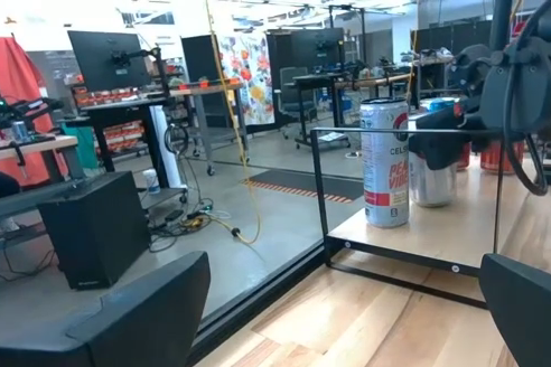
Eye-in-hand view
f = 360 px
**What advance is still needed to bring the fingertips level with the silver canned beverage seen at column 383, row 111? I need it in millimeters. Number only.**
328

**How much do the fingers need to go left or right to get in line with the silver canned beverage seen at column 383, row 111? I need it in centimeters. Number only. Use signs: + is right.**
6.8

